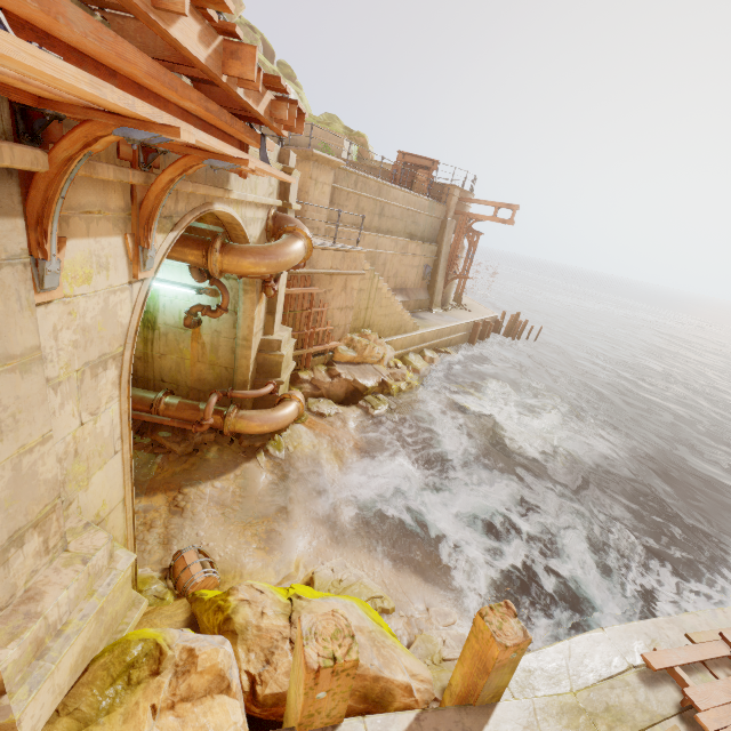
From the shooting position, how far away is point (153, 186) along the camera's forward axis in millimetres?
3250

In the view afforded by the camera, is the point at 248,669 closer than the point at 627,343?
Yes

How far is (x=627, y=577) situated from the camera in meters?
8.70

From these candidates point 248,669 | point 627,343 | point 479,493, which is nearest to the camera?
point 248,669

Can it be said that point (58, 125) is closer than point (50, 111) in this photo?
No

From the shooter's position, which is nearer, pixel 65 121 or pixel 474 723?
pixel 65 121

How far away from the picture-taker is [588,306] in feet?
229

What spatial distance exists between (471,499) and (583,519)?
3.38 m

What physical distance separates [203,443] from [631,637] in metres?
8.58

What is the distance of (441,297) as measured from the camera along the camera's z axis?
22719mm

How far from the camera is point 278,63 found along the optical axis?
101 ft

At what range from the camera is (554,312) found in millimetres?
52125

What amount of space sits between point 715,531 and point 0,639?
54.5 ft

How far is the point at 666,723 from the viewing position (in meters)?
4.31

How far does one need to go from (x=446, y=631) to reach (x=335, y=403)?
23.0 feet

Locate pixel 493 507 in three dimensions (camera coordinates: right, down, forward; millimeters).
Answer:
(3496, 3869, 9945)

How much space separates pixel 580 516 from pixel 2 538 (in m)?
12.2

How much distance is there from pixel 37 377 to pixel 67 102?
1.68 meters

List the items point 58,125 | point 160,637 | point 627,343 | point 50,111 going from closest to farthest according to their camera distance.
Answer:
point 50,111
point 58,125
point 160,637
point 627,343

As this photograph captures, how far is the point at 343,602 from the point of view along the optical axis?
196 inches

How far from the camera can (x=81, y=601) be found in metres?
2.99

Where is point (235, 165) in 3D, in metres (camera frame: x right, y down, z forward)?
(-1.12, -1.74, 3.17)

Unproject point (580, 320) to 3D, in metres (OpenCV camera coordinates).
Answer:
(29.43, -6.17, 49.97)
